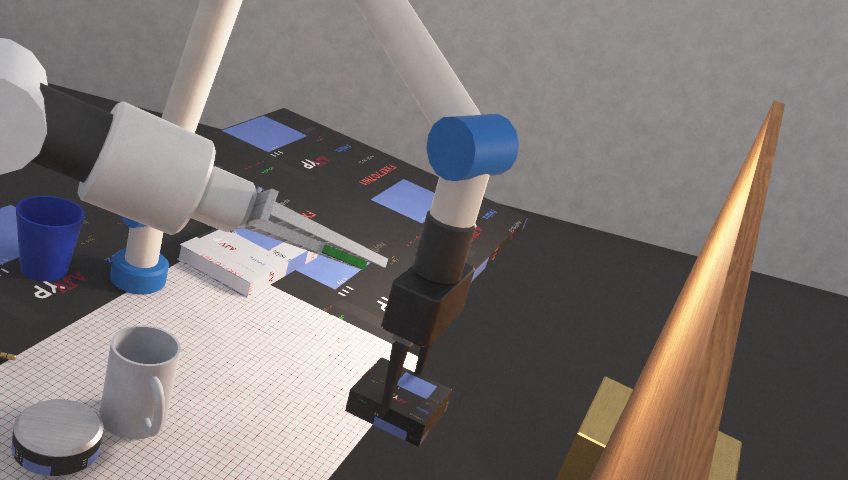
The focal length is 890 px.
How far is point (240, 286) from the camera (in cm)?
127.1
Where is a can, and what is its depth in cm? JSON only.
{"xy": [57, 437], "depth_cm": 88.9}
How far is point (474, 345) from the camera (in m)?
3.127
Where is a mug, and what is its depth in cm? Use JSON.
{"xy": [139, 382], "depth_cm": 93.1}
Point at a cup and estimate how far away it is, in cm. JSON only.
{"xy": [44, 241], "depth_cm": 113.0}
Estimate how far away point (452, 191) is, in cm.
79.0
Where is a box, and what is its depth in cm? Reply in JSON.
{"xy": [406, 404], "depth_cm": 87.9}
